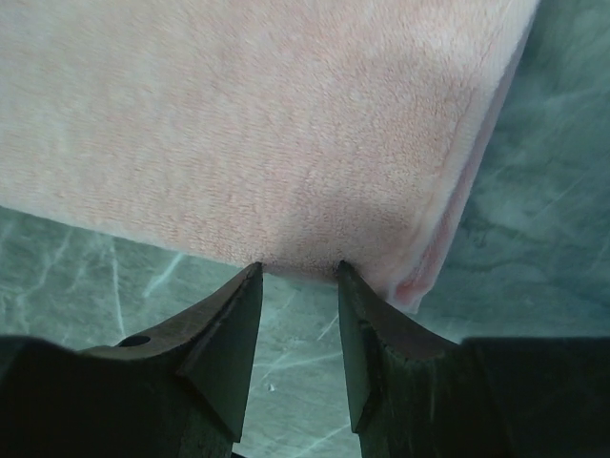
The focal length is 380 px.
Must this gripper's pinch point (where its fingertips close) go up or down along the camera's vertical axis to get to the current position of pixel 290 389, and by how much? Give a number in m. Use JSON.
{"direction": "down", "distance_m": 0.069}

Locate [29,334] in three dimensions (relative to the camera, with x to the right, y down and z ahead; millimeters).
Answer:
(-180, 68, 236)

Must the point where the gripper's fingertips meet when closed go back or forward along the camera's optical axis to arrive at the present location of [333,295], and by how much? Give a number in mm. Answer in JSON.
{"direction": "forward", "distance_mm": 19}

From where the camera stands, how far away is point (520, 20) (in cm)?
10.7

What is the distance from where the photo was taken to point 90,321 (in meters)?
0.215

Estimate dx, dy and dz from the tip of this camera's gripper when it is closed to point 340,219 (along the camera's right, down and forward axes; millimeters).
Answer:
(16, -21, -6)

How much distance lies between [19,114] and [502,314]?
8.65 inches

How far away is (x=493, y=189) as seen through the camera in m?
0.132

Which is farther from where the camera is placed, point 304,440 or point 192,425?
point 304,440

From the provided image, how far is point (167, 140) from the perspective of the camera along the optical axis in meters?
0.149

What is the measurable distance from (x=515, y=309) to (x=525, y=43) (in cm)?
9.8

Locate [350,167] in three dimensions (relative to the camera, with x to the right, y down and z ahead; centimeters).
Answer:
(1.4, -2.1, 13.5)

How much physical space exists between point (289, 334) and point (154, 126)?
111mm

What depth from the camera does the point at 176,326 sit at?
0.085m

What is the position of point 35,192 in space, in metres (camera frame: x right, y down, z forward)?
(-0.127, -0.016, 0.170)

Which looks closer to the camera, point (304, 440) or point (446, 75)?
point (446, 75)

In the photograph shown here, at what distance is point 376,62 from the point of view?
0.119m

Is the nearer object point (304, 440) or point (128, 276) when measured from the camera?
point (128, 276)

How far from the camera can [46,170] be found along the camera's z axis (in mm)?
165

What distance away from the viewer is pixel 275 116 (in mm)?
135

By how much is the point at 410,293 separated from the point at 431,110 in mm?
70

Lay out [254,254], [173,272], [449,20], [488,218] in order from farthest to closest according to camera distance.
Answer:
[173,272], [254,254], [488,218], [449,20]

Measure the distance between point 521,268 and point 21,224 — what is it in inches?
9.38

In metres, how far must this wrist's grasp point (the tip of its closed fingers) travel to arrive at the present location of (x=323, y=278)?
0.013

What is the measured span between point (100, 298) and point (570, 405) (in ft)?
0.734

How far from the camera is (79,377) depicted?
40 millimetres

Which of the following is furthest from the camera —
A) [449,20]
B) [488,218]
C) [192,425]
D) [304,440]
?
[304,440]
